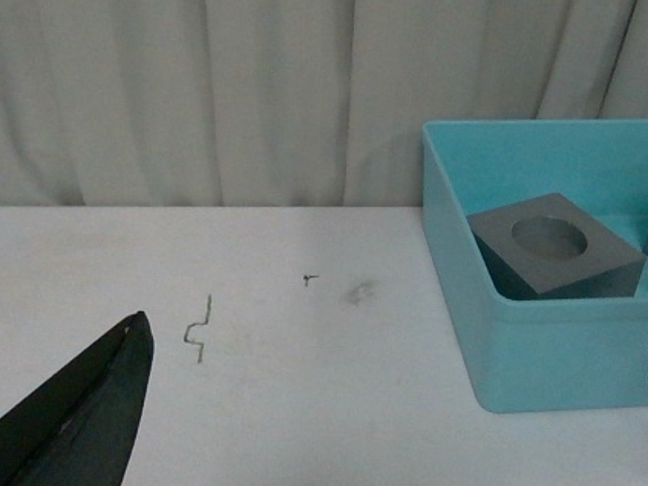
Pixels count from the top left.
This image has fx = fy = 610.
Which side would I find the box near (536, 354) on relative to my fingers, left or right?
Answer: Going by the photo, right.
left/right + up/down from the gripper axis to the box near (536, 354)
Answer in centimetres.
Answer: It's 11.3 centimeters right and 19.7 centimeters down in the gripper's frame.
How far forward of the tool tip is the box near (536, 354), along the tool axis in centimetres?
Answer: Close to 18.9 centimeters.
